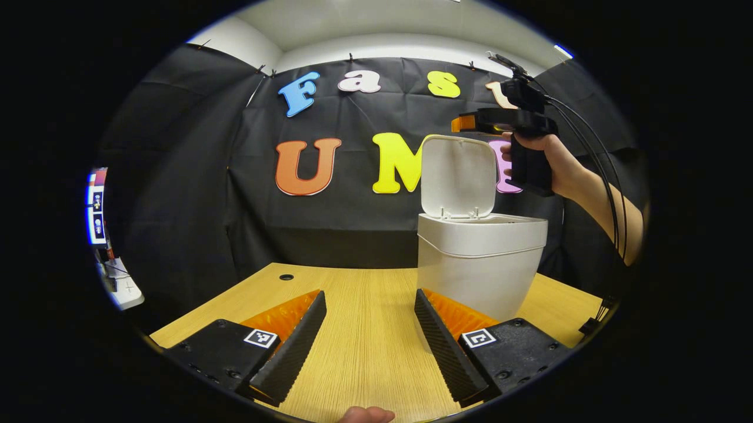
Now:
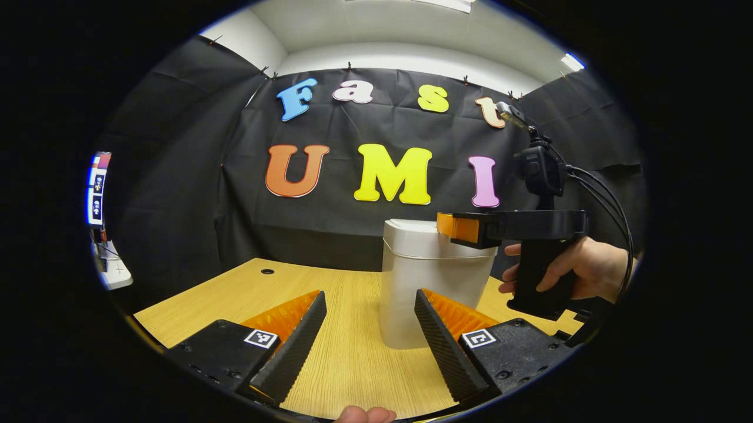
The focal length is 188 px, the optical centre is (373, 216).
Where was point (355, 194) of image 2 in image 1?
[374, 187]
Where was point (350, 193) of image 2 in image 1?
[368, 186]
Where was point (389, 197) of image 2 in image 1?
[411, 188]
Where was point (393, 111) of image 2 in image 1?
[404, 98]
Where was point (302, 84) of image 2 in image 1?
[304, 78]
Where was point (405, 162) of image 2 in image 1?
[423, 150]
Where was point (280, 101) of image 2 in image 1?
[283, 97]
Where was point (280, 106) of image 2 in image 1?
[283, 102]
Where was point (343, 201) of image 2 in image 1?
[361, 196]
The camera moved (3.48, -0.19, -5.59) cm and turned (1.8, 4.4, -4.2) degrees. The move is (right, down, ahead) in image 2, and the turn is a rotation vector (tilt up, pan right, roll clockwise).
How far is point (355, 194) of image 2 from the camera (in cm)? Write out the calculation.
Match in image 1: (374, 187)
Lens distortion: small
With the camera's turn undone = (374, 187) rotated by (-1.8, -4.4, 4.2) degrees = (361, 193)
Parallax in x = 361 - 355 = 6 px, too small to triangulate
Depth by eye ~ 79.7 cm
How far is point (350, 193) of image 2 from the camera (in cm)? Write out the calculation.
Match in image 1: (368, 186)
Lens distortion: small
With the camera's turn undone = (368, 186) rotated by (-1.8, -4.4, 4.2) degrees = (356, 191)
Parallax in x = 356 - 350 = 6 px, too small to triangulate
Depth by eye ~ 79.5 cm
